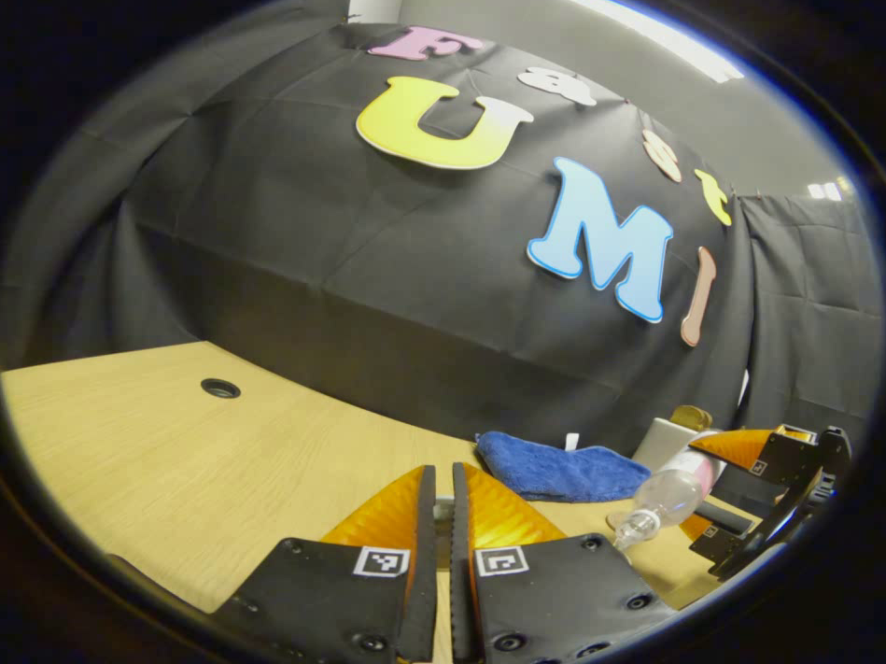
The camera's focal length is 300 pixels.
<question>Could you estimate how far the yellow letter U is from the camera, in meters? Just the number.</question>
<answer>0.437</answer>
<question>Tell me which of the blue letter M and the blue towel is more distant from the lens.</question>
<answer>blue letter M</answer>
